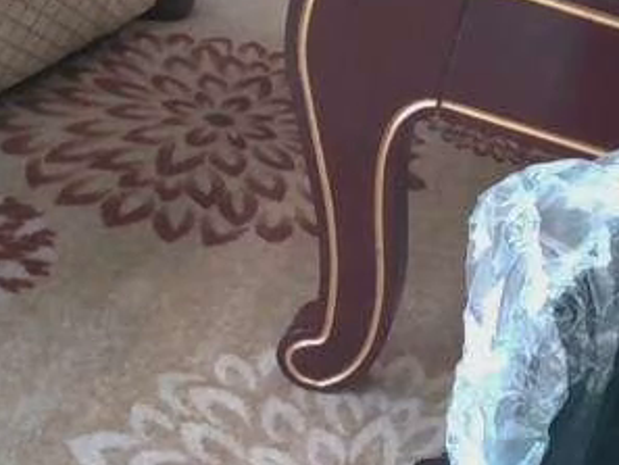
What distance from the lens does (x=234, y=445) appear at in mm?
707

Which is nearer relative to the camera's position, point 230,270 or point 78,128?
point 230,270

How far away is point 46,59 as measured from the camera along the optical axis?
3.655ft

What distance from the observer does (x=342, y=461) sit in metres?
0.70

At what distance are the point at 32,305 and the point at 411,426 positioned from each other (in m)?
0.38

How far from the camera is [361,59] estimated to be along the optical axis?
0.59m

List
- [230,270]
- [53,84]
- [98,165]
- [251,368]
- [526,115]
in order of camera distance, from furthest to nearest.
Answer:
[53,84]
[98,165]
[230,270]
[251,368]
[526,115]

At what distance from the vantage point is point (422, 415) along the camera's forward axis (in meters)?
0.76

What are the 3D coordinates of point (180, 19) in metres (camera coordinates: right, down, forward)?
(-0.209, -0.352, 1.438)

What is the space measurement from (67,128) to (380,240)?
1.877 ft

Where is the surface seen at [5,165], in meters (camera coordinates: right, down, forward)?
(-0.343, -0.074, 1.005)

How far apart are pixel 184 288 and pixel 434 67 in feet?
1.32

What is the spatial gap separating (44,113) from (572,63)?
77.1 cm

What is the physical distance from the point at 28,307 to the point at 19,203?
0.18 m

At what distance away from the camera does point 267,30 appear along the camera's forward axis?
1464mm

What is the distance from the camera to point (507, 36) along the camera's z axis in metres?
0.54

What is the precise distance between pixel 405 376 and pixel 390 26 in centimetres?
36.9

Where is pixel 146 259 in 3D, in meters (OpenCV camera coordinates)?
(-0.168, 0.030, 0.900)

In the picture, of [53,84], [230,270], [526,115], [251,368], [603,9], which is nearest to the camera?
[603,9]

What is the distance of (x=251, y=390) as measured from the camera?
2.502ft

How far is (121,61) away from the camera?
1.28 metres

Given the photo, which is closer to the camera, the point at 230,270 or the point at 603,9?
the point at 603,9

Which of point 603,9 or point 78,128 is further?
point 78,128
